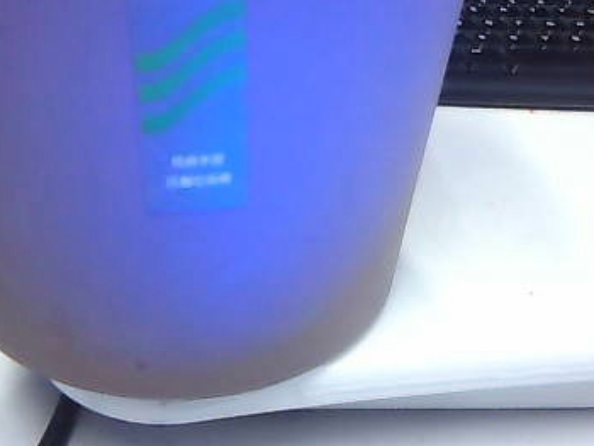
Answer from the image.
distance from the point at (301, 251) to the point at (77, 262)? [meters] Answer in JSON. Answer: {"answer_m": 0.06}
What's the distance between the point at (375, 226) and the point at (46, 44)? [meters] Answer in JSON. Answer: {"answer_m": 0.11}
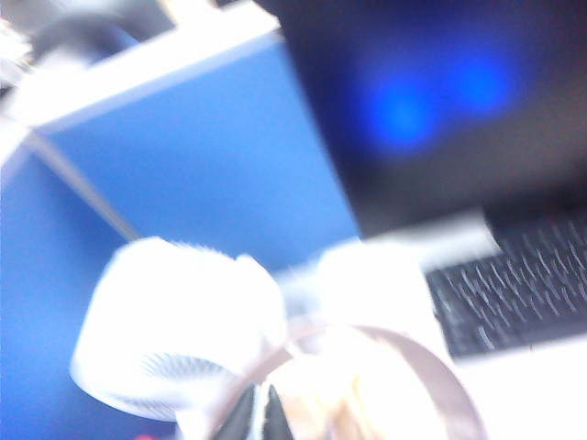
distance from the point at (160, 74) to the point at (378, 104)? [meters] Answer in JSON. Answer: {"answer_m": 0.27}
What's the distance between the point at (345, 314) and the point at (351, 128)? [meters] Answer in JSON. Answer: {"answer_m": 0.32}
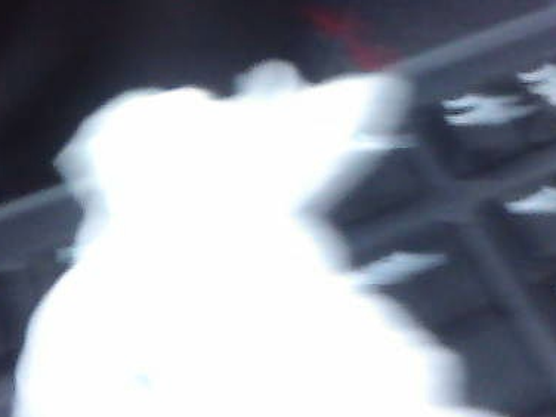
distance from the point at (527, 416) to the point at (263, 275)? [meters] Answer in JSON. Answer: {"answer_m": 0.05}
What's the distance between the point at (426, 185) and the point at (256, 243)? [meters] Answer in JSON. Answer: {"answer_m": 0.04}
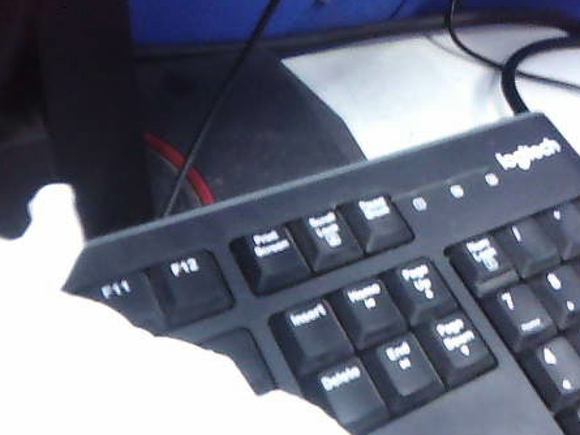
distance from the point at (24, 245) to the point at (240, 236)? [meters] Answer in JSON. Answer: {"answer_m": 0.07}
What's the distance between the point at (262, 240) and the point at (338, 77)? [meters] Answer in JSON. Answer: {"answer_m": 0.14}
